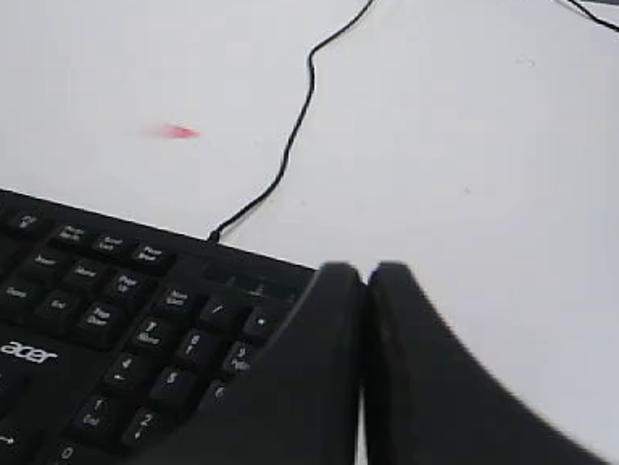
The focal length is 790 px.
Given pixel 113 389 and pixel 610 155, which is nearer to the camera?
pixel 113 389

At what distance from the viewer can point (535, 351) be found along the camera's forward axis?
13.94 inches

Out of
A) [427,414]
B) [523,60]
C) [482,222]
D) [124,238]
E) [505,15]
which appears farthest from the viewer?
[505,15]

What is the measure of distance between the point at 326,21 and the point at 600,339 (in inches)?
13.47

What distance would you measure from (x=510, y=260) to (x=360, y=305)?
0.310 m

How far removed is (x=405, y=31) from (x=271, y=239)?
0.261m

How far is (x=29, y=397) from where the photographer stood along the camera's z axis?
0.293 metres

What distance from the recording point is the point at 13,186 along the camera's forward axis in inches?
16.99

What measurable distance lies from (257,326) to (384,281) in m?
0.209

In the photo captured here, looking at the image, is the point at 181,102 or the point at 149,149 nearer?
the point at 149,149

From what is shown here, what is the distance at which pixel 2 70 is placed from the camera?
0.526 meters

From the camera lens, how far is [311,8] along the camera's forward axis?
620 mm

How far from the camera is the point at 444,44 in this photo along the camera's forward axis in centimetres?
57.8

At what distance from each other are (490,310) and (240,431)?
0.312 m

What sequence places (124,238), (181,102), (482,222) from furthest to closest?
(181,102) > (482,222) > (124,238)

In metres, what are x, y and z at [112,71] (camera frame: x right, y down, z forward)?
(-0.131, -0.107, 0.529)

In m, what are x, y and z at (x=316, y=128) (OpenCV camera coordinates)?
(0.004, -0.064, 0.484)

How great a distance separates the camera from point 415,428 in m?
0.073

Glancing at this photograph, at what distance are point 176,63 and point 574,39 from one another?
0.991 ft

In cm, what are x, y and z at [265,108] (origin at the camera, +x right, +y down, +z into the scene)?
(-2.8, -7.8, 49.9)

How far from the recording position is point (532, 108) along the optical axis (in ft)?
1.676

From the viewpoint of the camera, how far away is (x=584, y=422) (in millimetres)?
327

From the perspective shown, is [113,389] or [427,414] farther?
[113,389]
